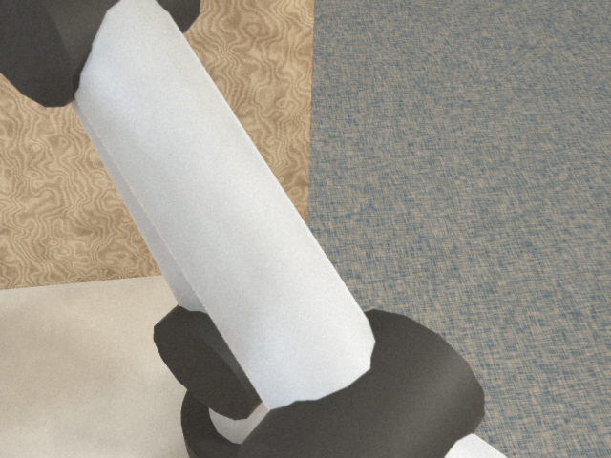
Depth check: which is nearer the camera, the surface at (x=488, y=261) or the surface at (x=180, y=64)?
the surface at (x=180, y=64)
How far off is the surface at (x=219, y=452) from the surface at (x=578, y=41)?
roughly 2.29 m
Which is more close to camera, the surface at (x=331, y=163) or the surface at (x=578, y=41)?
the surface at (x=331, y=163)
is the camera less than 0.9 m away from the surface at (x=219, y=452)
yes
